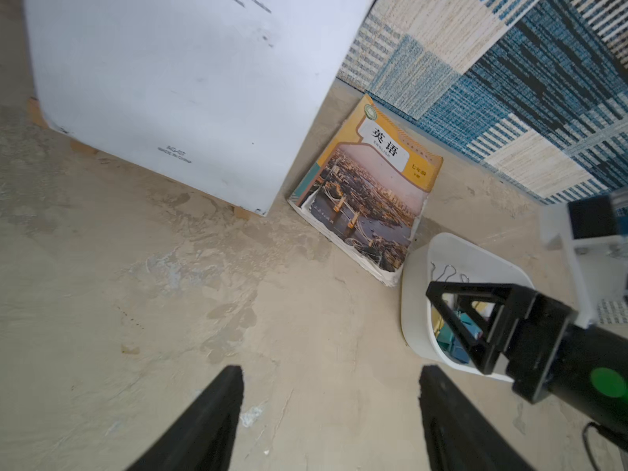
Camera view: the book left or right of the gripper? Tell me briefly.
Relative to the gripper, the book is on the right.
